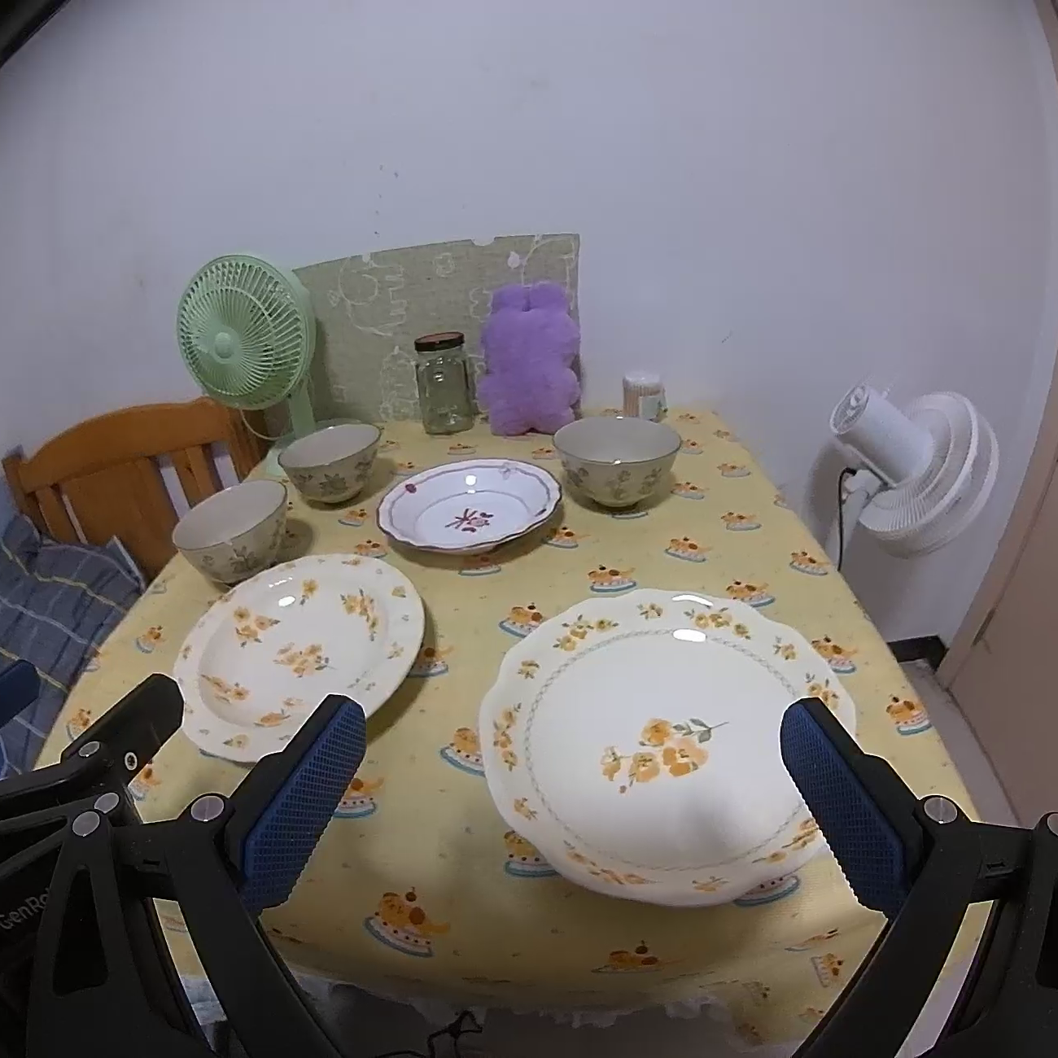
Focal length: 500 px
Operator: Would the white fan located at [925, 465] appear on the right or left if this photo were shown mirrored?
Robot: left
Operator: If a wiper moved rightward across the whole photo, which would it pass later, the white fan located at [925, 465] or the green fan located at [247, 328]?
Robot: the white fan
Operator: Would it be wrong to say the green fan located at [247, 328] is in the right half of the picture?
Robot: yes
